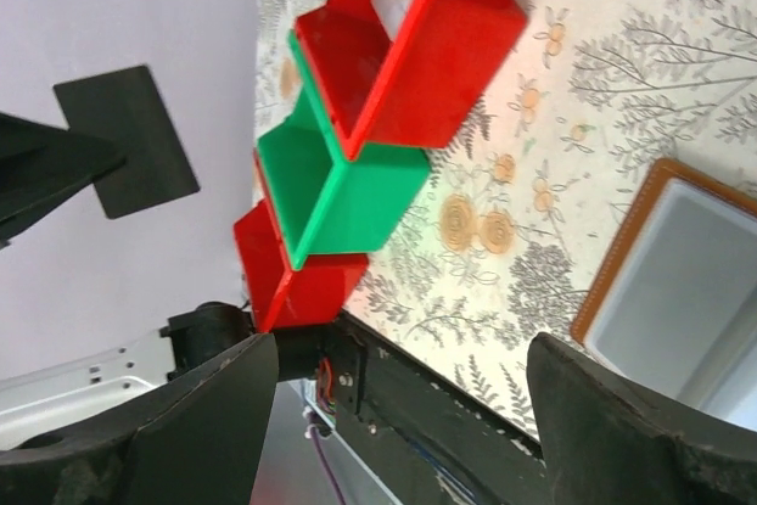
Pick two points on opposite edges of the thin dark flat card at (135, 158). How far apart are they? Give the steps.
Physical span ≈ 8.1 cm
Edges: (99, 74), (155, 205)
Span in the image = √((155 - 99)² + (205 - 74)²) = 142 px
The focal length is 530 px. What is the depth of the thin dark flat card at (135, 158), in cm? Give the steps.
Distance = focal length · physical span / span in the image = 530 · 8.1 / 142 = 30.2 cm
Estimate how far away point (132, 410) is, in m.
0.089
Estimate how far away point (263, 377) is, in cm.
13.5
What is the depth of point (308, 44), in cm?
37.5
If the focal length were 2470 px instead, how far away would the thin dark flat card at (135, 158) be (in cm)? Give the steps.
Distance = focal length · physical span / span in the image = 2470 · 8.1 / 142 = 140.9 cm
